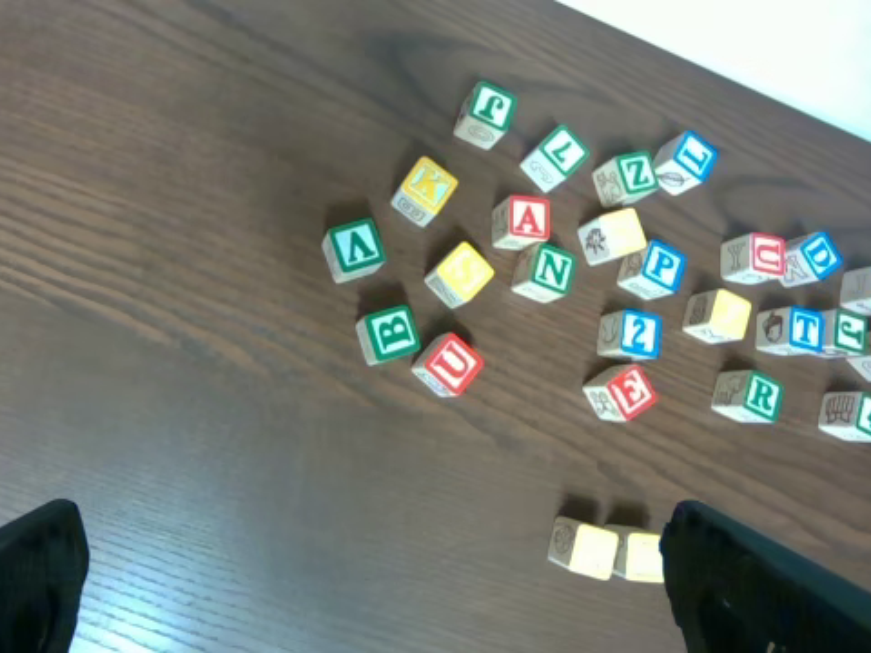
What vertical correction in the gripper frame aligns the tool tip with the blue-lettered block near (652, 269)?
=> It's 2.9 inches down in the gripper's frame.
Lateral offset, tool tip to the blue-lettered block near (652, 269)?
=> Close to 7.9 inches to the right.
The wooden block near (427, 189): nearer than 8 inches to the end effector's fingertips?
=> No.
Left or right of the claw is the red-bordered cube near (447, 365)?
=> For the red-bordered cube near (447, 365), it's right.
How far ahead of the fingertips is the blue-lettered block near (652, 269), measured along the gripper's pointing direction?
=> About 12.7 inches, forward only.
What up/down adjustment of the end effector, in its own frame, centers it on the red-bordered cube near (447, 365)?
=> It's 4.5 inches down.
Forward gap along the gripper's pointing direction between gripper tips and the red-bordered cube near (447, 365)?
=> Close to 10.1 inches.
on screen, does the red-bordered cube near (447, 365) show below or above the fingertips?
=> The red-bordered cube near (447, 365) appears above the fingertips in the picture.
